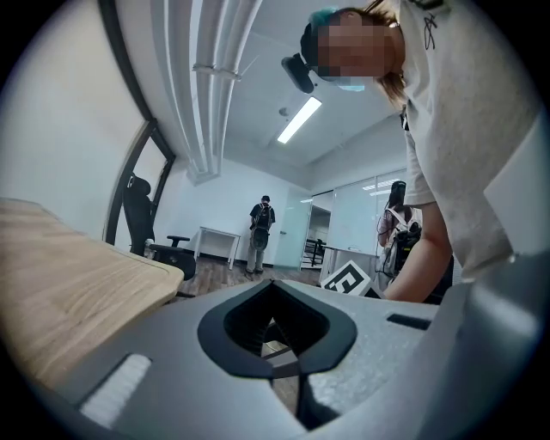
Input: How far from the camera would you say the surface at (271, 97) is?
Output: 1.9 meters
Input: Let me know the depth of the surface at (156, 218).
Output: 1.6 meters
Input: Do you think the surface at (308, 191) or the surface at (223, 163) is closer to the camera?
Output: The surface at (223, 163)
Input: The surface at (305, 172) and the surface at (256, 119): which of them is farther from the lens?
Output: The surface at (305, 172)
